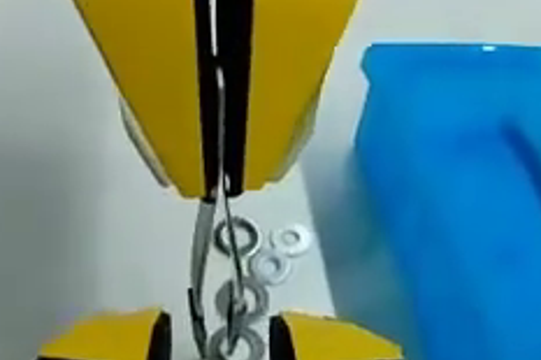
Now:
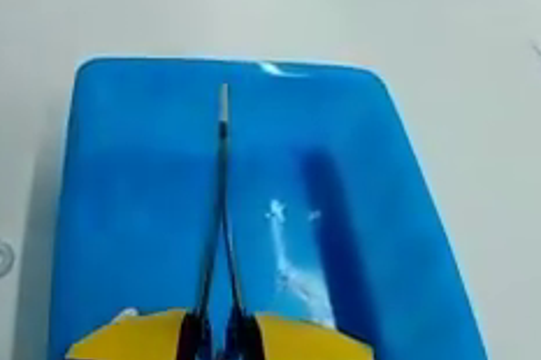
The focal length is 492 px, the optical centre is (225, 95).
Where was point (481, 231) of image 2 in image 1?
out of view
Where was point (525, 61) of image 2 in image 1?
out of view
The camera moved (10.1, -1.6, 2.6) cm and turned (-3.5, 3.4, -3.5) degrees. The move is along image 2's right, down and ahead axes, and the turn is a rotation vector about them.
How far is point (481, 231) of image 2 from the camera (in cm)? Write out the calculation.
Same point in image 1: out of view, so can't triangulate
Depth by eye: about 21.0 cm
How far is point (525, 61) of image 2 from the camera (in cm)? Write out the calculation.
Same point in image 1: out of view, so can't triangulate
Depth by eye: about 32.4 cm
